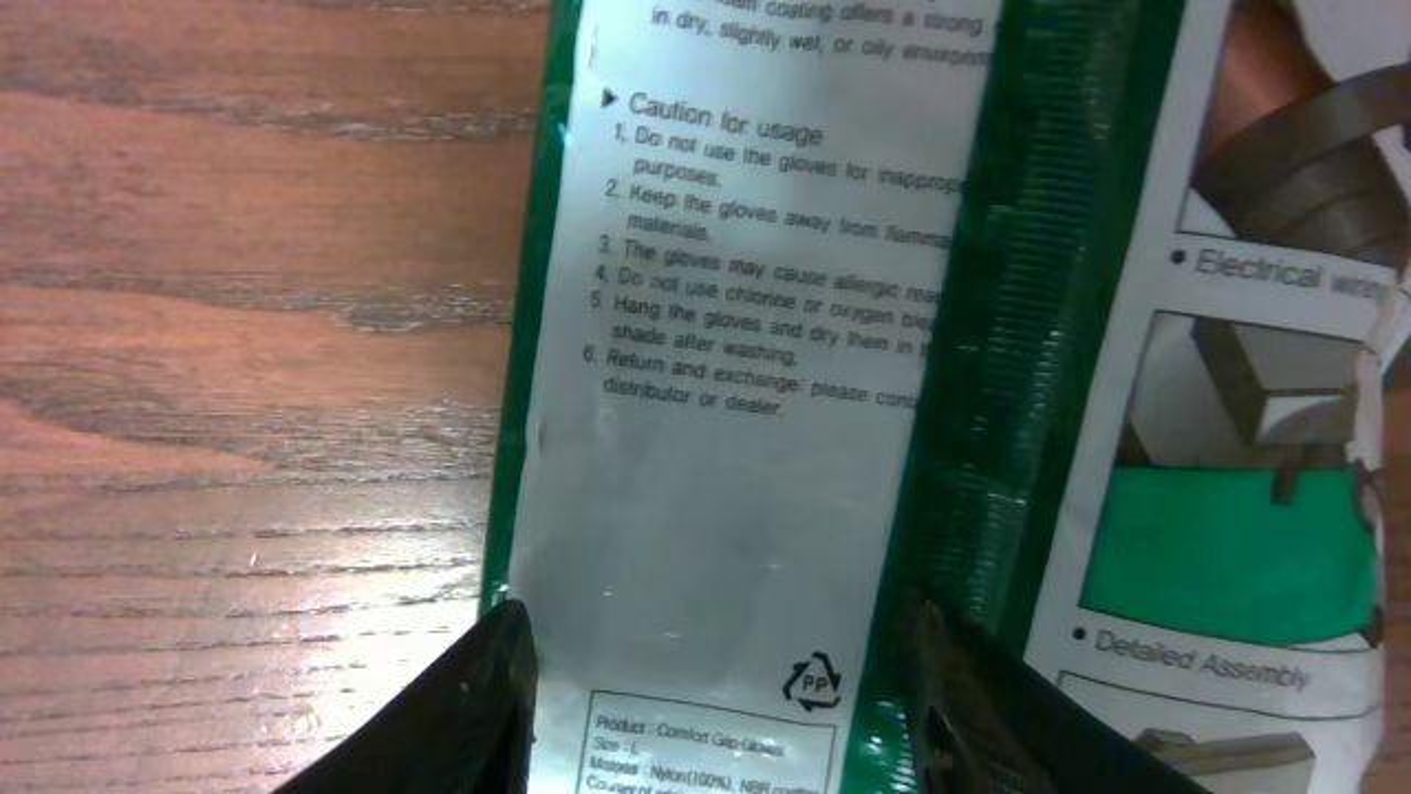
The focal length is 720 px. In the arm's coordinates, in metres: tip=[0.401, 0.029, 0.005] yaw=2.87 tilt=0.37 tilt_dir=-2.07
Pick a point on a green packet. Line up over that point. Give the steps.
Green packet: at (728, 444)
Spot straight below the gripper: (696, 655)
Offset right in the image ≈ 0.005 m
Offset up in the image ≈ 0.028 m
Image right, in the arm's axes = (cos(yaw), sin(yaw)) = (cos(2.87), sin(2.87)) = (-0.963, 0.268)
Image up, in the arm's axes = (-sin(yaw), cos(yaw)) = (-0.268, -0.963)
Move = offset right · image right + offset up · image up = 0.005 · (-0.963, 0.268) + 0.028 · (-0.268, -0.963) = (-0.012, -0.026) m
Goal = tip + move = (0.401, 0.029) + (-0.012, -0.026) = (0.389, 0.003) m
Distance to move = √((-0.012)² + (-0.026)²) = 0.029 m
Already lined up (within 0.02 m)? 0.029 ≥ 0.02, so no
